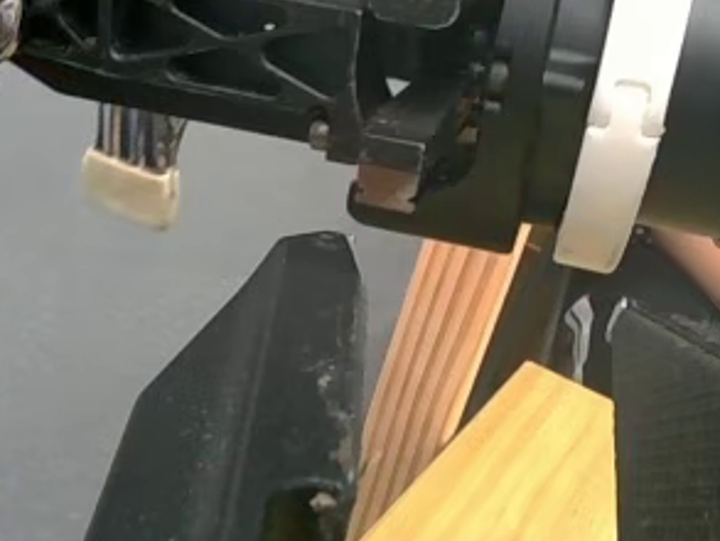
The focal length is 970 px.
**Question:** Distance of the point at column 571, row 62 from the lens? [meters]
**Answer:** 0.125

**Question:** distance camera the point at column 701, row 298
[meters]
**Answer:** 0.924

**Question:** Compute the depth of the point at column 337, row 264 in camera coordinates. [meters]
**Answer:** 0.090

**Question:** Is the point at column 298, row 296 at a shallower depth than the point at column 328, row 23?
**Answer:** Yes.

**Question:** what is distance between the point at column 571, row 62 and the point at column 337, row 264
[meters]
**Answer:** 0.054

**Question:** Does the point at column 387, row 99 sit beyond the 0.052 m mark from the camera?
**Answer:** Yes.

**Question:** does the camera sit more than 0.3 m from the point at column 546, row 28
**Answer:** No.

